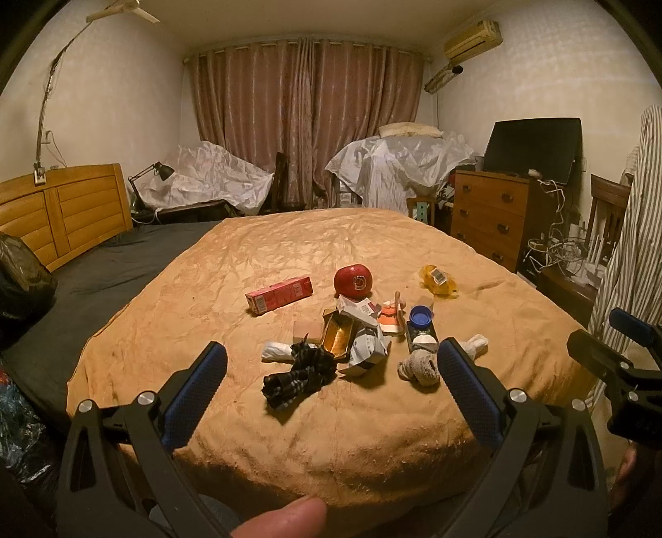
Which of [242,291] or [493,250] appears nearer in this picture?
[242,291]

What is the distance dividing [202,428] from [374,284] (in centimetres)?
45.2

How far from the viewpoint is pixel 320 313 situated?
1.524 ft

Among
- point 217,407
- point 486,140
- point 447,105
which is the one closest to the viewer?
point 217,407

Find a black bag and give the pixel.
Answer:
(20, 282)

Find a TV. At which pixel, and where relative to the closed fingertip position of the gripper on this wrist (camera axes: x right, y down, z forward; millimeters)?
(533, 149), offset (1320, -854, 1001)

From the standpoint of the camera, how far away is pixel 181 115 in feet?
6.726

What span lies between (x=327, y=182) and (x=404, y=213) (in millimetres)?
891

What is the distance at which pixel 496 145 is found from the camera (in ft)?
4.894

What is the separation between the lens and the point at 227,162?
2.166 meters

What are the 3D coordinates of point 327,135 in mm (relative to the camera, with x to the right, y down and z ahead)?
(-66, -1442, 2382)

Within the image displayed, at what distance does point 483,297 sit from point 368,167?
1845mm

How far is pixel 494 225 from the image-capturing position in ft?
4.360

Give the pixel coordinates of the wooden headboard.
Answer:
(62, 211)

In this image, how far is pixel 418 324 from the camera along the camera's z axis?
1.258 feet

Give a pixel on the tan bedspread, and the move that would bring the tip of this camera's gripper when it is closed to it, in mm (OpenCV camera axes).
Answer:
[372, 421], offset (45, 137, 126)

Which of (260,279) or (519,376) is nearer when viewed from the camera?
(519,376)

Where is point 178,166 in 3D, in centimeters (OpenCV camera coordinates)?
(-143.3, -98.1, 186.4)

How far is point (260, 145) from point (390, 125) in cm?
139.1

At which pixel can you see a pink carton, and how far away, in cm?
(279, 293), 48.2 cm

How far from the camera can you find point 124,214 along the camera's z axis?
1328mm

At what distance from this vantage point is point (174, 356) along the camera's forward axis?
0.339m

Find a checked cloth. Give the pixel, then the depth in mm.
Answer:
[299, 370], 293 mm
